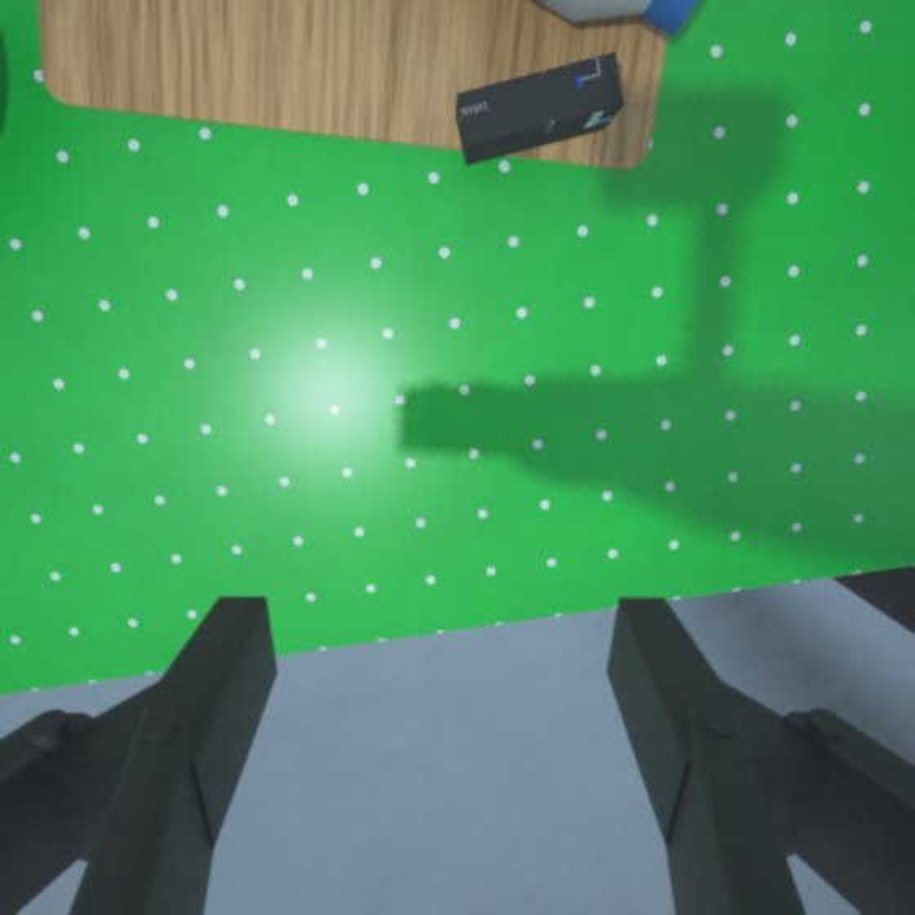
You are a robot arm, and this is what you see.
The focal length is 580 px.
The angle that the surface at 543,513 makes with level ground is 0 deg.
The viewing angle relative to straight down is 14 deg.
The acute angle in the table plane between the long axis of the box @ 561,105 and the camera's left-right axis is 13 deg.
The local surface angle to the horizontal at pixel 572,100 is 0 deg.
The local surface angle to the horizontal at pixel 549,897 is 90 deg.
